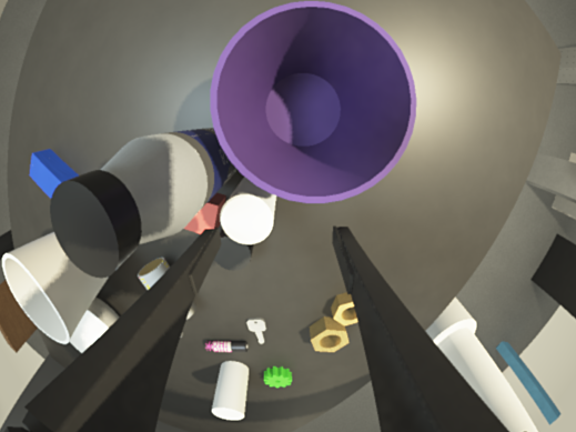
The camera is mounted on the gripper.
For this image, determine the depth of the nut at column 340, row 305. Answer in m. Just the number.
0.222

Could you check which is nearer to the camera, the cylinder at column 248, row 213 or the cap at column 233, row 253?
cylinder

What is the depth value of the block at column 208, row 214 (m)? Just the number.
0.174

